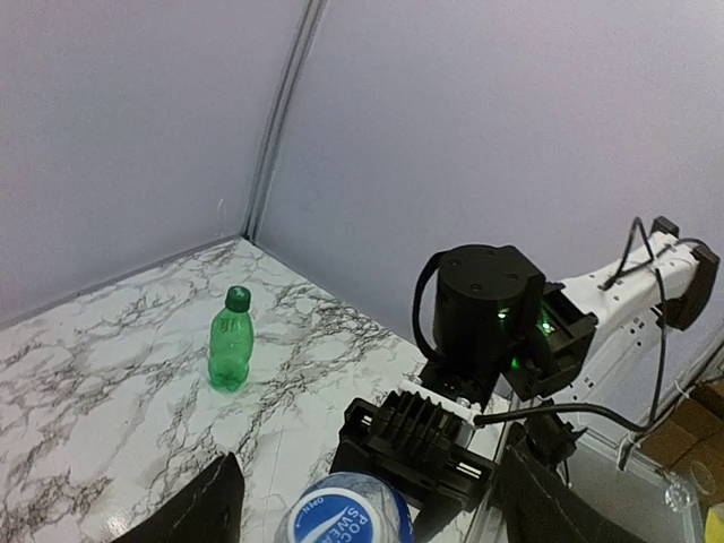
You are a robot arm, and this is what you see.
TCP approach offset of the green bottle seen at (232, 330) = 324 mm
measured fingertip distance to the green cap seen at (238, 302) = 382 mm
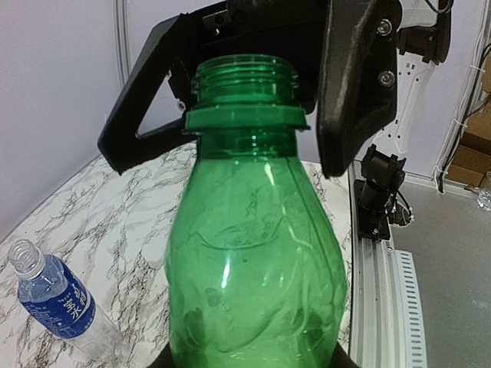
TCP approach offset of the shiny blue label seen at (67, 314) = 52 mm
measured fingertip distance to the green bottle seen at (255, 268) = 57 mm
